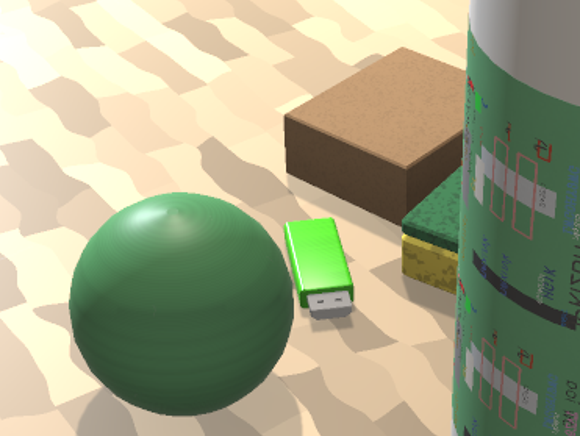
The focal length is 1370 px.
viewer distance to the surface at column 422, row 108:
20.5 in
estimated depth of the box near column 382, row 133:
20.0 in
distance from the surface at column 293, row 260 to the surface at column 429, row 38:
7.5 in
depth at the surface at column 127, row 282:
15.2 in
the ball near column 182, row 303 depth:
15.1 in
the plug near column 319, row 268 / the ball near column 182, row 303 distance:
3.9 in
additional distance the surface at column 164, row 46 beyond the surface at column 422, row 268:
6.3 in
